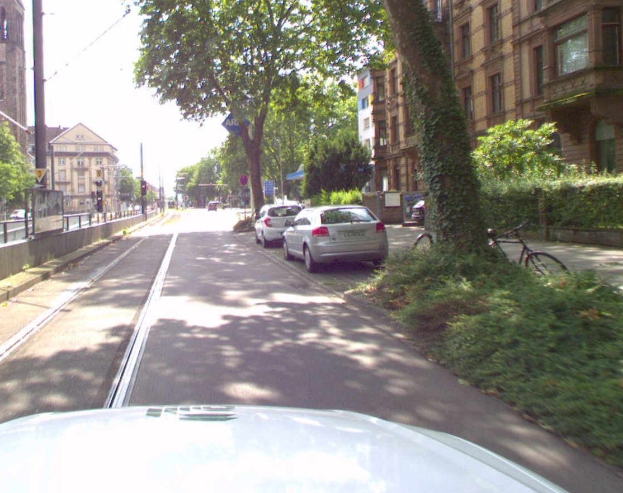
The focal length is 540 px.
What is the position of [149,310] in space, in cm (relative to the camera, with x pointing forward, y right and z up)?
(761, -237, -93)

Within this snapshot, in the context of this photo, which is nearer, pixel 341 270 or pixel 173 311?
pixel 173 311

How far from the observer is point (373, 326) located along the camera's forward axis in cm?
707

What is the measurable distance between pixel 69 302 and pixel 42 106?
7250mm

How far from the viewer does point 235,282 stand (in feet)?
34.7

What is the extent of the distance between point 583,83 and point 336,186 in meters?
20.4

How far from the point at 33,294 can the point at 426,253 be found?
6.51 m

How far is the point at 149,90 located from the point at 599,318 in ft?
99.0

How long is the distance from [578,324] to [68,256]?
12.7 m

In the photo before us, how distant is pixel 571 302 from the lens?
541 centimetres

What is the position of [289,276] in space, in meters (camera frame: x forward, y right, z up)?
(11.62, -0.56, -0.61)

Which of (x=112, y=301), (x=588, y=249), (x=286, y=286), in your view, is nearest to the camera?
(x=112, y=301)

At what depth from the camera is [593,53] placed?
21583mm

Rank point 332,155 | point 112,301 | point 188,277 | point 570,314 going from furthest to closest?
point 332,155 > point 188,277 > point 112,301 > point 570,314

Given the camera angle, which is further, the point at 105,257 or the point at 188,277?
the point at 105,257

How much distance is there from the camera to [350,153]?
4134cm

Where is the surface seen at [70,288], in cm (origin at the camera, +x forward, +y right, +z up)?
(959, -456, -82)

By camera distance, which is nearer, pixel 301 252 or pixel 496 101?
pixel 301 252

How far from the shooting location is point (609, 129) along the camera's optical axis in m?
23.4

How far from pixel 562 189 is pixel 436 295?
436 inches

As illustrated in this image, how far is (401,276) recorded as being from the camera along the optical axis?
771cm

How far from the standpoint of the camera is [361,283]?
371 inches

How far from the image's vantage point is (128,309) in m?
7.71
